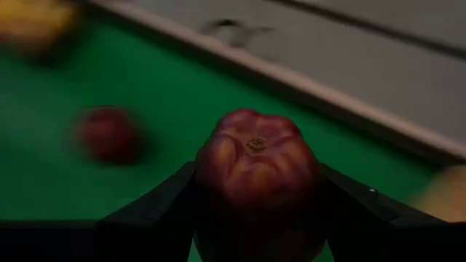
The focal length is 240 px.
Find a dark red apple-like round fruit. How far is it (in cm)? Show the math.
Pixel: (109, 135)
Edges: (78, 135), (140, 135)
Size in pixels = 140 − 78 = 62 px
True size ≈ 6.3 cm
Depth = focal length × true size / size in pixels = 240 × 6.3 / 62 = 24.4 cm
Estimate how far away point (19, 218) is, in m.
0.31
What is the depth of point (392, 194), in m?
0.25
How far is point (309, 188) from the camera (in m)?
0.08
